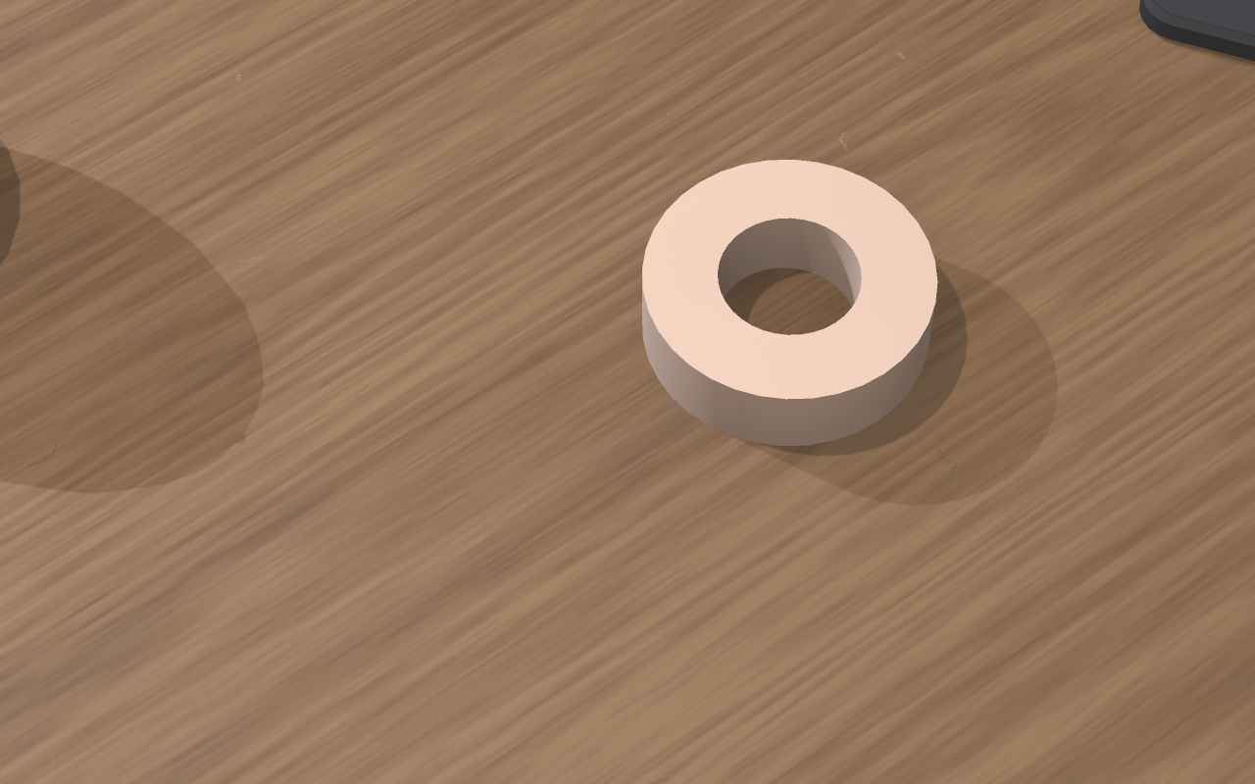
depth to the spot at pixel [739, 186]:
24 inches
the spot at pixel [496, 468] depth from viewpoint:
23 inches
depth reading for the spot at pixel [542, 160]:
25 inches
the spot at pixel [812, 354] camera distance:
23 inches
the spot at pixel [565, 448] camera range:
23 inches
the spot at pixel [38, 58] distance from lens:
26 inches
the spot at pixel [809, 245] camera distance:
24 inches
